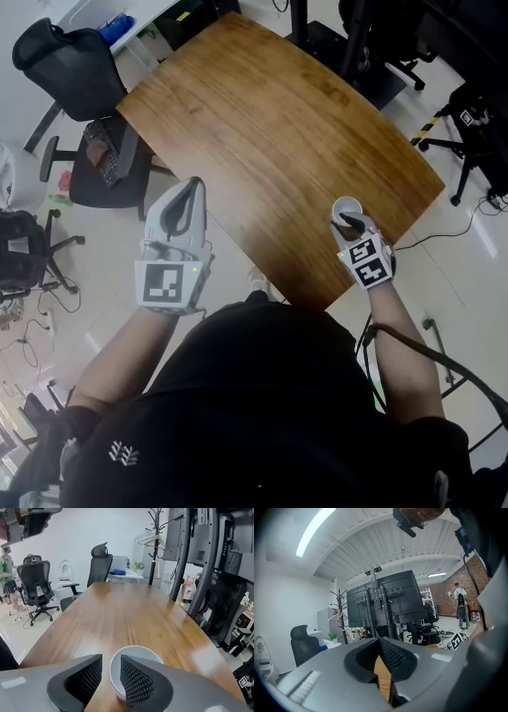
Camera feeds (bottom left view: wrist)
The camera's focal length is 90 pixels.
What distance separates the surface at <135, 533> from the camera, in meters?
I'd estimate 1.759 m.
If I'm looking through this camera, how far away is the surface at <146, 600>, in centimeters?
52.0 cm, roughly.
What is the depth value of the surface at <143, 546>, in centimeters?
137.0 cm.
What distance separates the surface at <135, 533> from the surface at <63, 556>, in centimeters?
Somewhere around 183.9 cm.
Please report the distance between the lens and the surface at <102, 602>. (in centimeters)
Roughly 43.2 cm from the viewpoint.
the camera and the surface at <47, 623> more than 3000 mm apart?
Nope.
